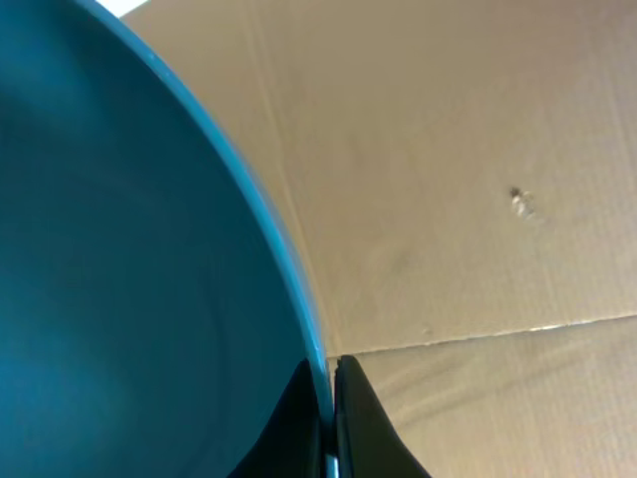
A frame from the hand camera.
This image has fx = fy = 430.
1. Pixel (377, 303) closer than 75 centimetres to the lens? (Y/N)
Y
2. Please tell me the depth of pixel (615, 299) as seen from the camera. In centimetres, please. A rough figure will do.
34 centimetres, roughly.
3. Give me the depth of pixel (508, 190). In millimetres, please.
Somewhere near 350 millimetres.
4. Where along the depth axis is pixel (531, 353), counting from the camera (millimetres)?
That's 368 millimetres.
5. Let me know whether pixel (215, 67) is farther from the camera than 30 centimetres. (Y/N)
Y
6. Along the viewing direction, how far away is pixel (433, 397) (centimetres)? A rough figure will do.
I'd say 41 centimetres.
